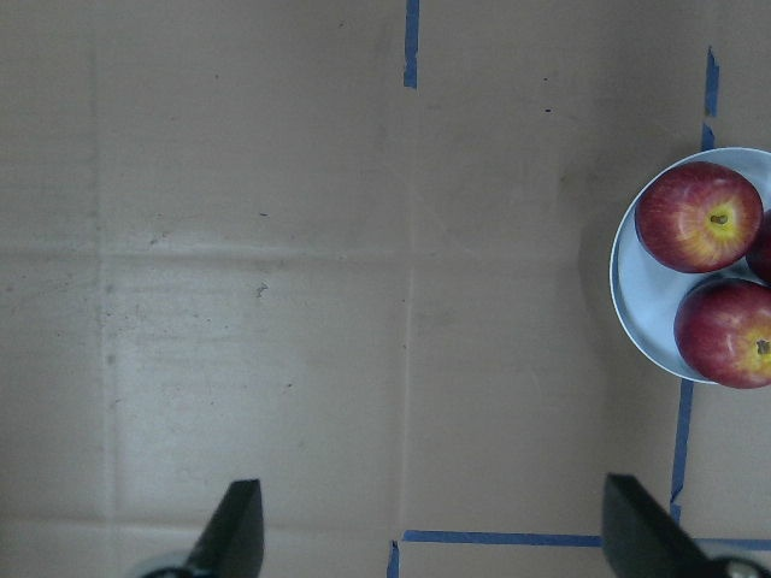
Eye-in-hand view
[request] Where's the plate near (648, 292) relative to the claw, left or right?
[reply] right
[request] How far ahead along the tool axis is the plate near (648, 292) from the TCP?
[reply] 289 millimetres
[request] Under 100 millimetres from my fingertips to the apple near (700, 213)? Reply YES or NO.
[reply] NO
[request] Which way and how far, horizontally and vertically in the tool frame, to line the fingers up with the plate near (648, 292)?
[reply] 195 millimetres to the right; 29 millimetres up
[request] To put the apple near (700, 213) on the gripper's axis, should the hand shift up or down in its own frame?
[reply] up
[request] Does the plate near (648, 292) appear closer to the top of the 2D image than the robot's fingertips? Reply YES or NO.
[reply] YES
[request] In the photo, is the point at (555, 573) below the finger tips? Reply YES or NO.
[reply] YES
